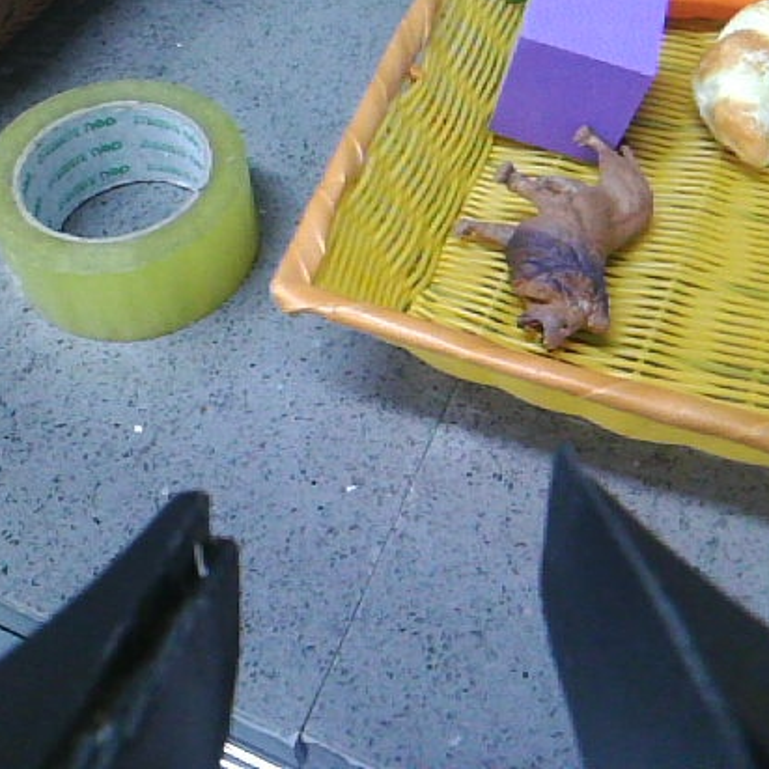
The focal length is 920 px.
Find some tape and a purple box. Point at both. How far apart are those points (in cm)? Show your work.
Tape: at (96, 139), depth ≈ 41.6 cm
Purple box: at (588, 41), depth ≈ 39.3 cm
Difference in the image plane ≈ 22.0 cm
Depth difference = 41.6 - 39.3 = 2.3 cm
Total distance = √(difference in the image plane² + depth difference²) = √(22.0² + 2.3²) = 22.1 cm
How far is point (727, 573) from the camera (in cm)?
32.8
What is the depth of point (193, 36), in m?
0.506
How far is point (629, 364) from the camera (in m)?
0.365
